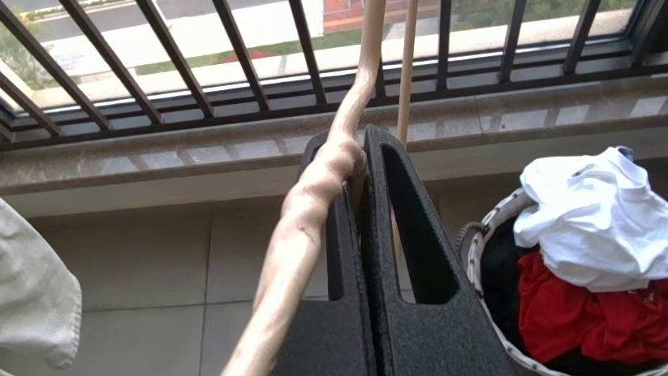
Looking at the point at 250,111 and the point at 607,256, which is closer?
the point at 607,256

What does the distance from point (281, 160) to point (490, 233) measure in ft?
1.652

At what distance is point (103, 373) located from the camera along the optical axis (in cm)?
136.2

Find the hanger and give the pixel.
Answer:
(304,217)

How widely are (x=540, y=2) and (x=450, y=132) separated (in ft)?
1.059

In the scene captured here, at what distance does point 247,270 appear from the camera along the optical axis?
55.47 inches

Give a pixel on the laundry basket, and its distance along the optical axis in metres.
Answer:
[608,311], 0.881 metres

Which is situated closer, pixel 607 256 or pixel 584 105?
pixel 607 256

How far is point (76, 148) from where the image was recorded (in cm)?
131.9

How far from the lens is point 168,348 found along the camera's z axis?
4.465ft

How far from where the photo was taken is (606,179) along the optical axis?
0.919 m

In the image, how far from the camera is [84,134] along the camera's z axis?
1270 millimetres

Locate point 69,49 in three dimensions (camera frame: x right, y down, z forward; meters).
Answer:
(-0.561, -0.293, 1.068)

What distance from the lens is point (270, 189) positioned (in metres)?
1.403

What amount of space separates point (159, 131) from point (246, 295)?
477mm

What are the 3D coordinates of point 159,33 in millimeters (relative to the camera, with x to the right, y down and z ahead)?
(-341, -302, 996)

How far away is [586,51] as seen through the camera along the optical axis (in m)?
1.172

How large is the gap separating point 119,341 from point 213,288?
0.937ft
